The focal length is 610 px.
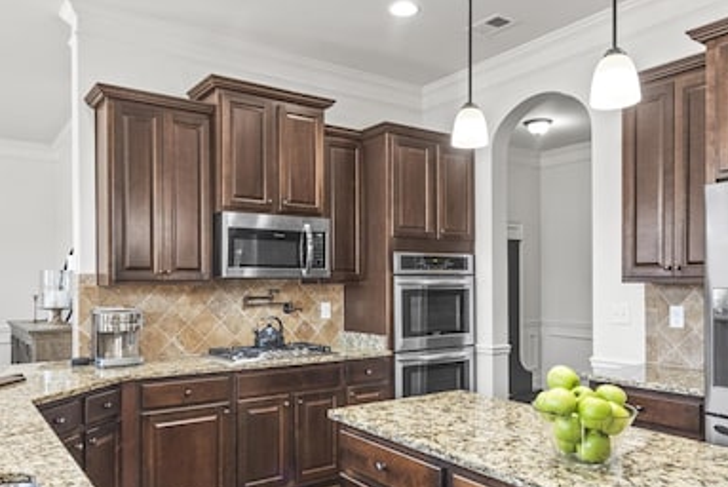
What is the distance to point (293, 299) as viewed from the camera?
461 cm

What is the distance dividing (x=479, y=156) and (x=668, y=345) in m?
2.07

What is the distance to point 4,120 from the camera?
6.35 metres

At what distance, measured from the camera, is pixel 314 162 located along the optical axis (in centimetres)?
427

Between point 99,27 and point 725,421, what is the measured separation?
13.2ft

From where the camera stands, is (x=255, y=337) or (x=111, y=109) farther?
(x=255, y=337)

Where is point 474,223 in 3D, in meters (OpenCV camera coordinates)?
(0.86, -0.15, 4.76)

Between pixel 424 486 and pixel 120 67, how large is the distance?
3372 mm

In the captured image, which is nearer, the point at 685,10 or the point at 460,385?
the point at 685,10

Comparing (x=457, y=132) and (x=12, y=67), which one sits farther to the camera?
(x=12, y=67)

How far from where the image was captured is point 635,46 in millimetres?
3720

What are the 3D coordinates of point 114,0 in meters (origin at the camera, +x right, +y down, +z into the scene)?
(-1.47, -1.42, 3.85)

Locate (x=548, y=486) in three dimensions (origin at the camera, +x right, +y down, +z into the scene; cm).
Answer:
(43, 57, 138)

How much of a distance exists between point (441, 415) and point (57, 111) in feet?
17.6

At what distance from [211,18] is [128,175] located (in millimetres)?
1169

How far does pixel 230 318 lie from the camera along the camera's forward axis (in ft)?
14.2

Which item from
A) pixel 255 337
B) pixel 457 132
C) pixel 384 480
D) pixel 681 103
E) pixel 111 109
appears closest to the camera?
pixel 384 480

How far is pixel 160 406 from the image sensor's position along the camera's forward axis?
3.39m

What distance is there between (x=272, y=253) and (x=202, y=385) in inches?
38.8

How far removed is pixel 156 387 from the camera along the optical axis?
3.39m

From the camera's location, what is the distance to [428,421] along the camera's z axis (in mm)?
2021

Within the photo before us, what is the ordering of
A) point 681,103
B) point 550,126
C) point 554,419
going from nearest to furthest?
1. point 554,419
2. point 681,103
3. point 550,126

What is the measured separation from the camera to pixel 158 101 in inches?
150
